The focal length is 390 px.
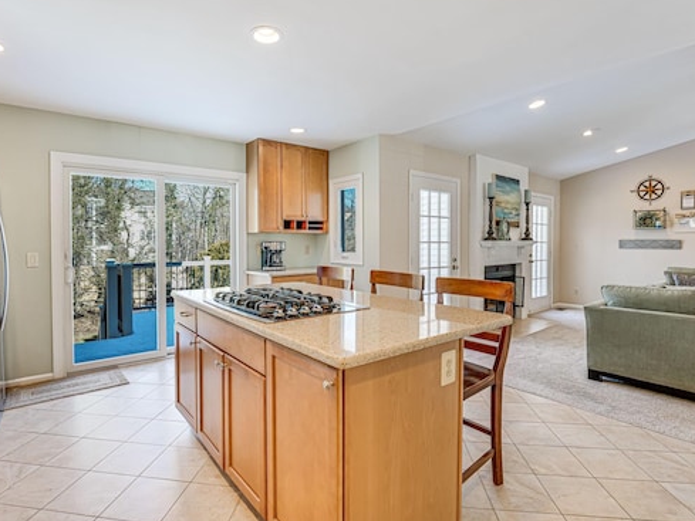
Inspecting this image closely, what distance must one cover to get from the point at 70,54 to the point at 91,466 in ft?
7.86

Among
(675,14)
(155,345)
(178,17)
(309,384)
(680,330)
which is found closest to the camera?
(309,384)

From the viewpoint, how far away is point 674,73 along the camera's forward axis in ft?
12.4

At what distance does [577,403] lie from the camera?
3.12 meters

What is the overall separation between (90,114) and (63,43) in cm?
134

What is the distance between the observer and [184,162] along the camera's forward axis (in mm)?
3966

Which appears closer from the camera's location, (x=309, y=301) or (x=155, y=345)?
(x=309, y=301)

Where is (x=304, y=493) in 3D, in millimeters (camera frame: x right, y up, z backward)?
(-153, -802, -1377)

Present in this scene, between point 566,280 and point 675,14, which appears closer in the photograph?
point 675,14

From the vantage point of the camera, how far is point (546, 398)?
10.6ft

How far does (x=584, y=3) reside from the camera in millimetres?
2023

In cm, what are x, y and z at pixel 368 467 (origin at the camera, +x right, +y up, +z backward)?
(6, -66, -128)

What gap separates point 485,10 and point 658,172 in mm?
6486

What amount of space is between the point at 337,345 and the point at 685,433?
2.74m

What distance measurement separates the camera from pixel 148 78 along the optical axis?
103 inches

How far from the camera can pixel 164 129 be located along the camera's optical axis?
149 inches

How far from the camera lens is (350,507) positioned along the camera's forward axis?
4.08ft

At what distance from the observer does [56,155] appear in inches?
126

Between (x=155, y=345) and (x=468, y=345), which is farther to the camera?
(x=155, y=345)

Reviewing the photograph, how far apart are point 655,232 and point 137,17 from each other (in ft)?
25.9

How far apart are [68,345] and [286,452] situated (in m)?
2.99

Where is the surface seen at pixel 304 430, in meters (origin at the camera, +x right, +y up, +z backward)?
(-0.15, -0.58, -1.35)

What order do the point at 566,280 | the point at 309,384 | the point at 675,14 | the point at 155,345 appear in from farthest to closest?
the point at 566,280 → the point at 155,345 → the point at 675,14 → the point at 309,384
